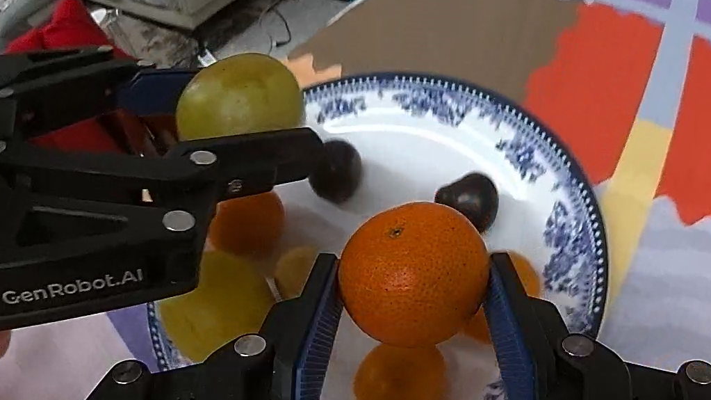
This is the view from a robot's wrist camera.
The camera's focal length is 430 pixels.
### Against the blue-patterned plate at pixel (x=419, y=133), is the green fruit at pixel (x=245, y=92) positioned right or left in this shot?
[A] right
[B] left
B

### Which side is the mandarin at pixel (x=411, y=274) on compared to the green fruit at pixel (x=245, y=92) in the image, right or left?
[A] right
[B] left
A

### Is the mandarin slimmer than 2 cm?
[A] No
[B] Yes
A

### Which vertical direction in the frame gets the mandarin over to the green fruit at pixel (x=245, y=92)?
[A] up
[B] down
A

